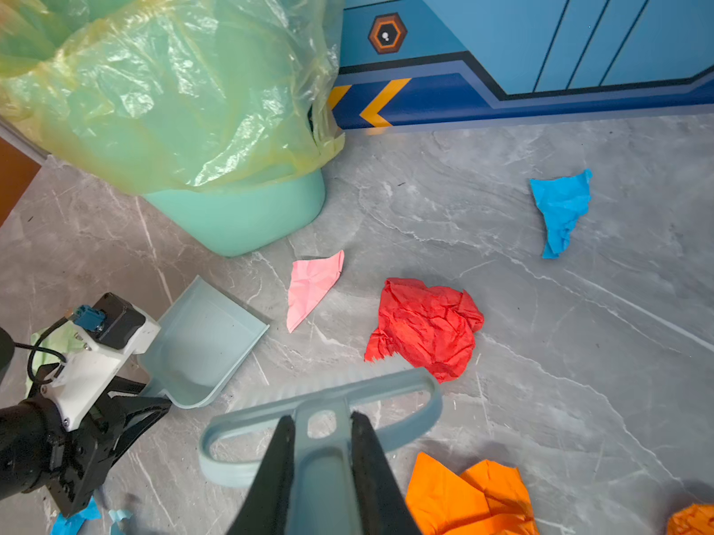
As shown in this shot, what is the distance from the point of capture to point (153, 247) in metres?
0.426

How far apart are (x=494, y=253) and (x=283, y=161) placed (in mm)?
248

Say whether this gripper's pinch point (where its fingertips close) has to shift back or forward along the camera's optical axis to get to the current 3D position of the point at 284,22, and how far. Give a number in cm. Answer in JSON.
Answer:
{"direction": "forward", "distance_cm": 7.1}

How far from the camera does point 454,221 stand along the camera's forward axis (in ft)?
1.241

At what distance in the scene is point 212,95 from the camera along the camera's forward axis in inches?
7.09

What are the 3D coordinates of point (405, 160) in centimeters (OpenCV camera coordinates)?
(6.5, -14.1, 42.8)

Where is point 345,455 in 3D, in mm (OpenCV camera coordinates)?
(-3, 43, 75)

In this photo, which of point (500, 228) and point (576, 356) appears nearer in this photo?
point (576, 356)

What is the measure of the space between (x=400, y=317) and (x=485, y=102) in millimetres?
327

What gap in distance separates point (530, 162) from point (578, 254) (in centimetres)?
12.4

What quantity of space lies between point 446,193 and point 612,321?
203 mm

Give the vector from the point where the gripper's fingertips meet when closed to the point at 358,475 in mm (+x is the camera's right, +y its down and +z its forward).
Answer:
(12, -5, -27)

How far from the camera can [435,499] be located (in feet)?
0.856

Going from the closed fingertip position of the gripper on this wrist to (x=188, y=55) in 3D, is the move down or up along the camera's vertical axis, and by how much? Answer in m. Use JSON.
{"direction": "up", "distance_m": 0.164}

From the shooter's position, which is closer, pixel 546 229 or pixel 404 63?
pixel 546 229

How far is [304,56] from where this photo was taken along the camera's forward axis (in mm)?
182

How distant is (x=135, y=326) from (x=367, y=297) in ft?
0.751

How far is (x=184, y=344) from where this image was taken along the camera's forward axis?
0.353m

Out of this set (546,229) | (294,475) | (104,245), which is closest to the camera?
(294,475)

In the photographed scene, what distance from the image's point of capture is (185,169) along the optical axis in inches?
8.37

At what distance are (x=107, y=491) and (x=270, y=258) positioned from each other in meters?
0.295

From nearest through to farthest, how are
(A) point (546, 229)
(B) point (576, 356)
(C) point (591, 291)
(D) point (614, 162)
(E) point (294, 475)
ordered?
(E) point (294, 475)
(B) point (576, 356)
(C) point (591, 291)
(A) point (546, 229)
(D) point (614, 162)

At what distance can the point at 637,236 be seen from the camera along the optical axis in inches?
13.53

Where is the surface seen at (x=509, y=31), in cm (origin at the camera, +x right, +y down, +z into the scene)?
(17.5, -25.7, 36.5)

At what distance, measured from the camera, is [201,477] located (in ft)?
0.968

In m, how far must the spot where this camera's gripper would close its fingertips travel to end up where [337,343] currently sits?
0.242

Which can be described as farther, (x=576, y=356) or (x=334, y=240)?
(x=334, y=240)
